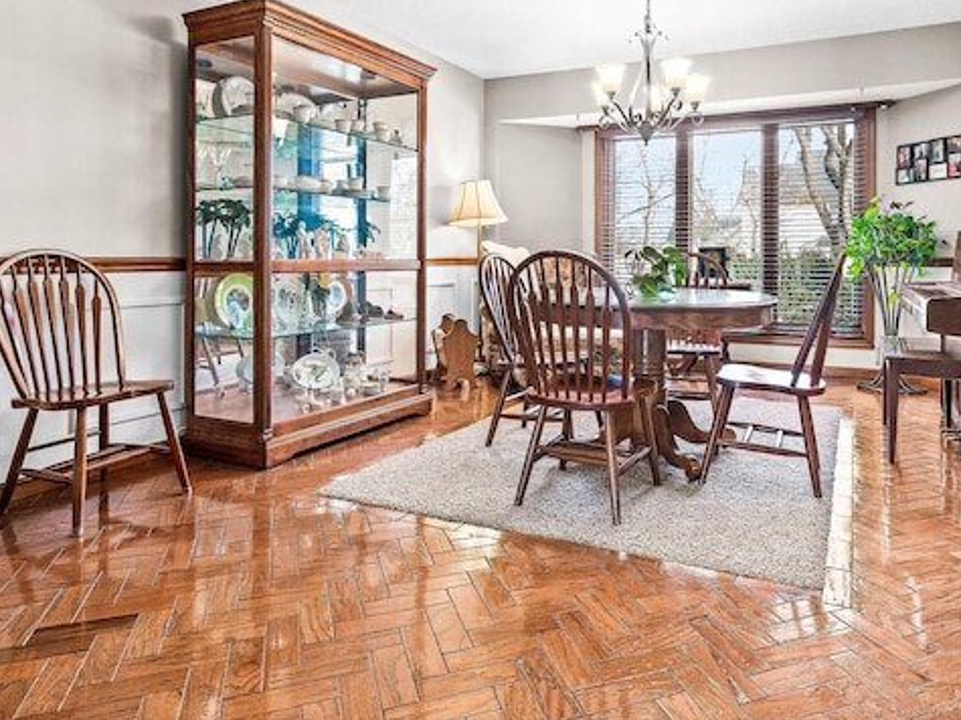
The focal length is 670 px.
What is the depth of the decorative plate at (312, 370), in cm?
344.5
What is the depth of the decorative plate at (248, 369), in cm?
311.5
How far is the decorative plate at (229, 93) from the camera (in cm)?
313.8
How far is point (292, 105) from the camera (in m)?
3.23
